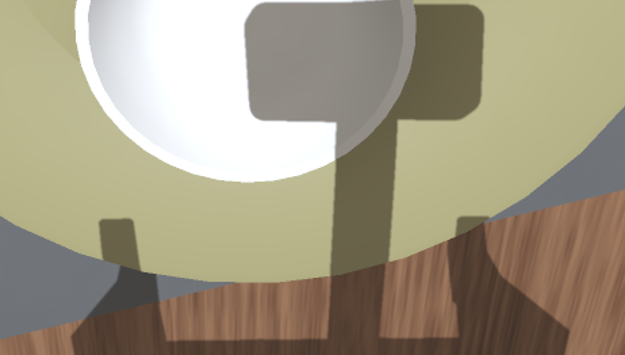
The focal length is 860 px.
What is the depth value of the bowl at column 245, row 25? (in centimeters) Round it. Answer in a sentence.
The depth is 21 centimetres.
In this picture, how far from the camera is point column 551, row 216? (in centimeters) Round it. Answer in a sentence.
I'd say 26 centimetres.
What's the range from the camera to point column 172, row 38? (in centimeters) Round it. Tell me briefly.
21 centimetres from the camera.
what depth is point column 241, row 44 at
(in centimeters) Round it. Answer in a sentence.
It's roughly 22 centimetres from the lens.
